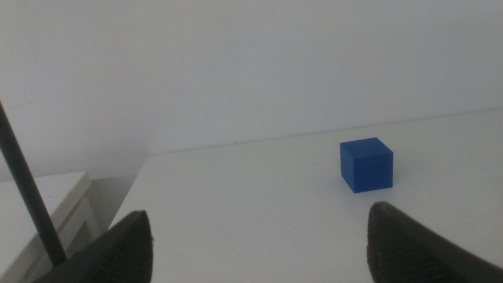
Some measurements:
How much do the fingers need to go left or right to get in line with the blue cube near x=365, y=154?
Right 133 mm

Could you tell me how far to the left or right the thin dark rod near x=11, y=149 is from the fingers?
Left 246 mm

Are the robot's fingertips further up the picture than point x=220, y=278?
Yes

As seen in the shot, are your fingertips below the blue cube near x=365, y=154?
Yes

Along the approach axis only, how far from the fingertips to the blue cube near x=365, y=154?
292 mm

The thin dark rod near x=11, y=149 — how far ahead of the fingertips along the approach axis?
235 mm

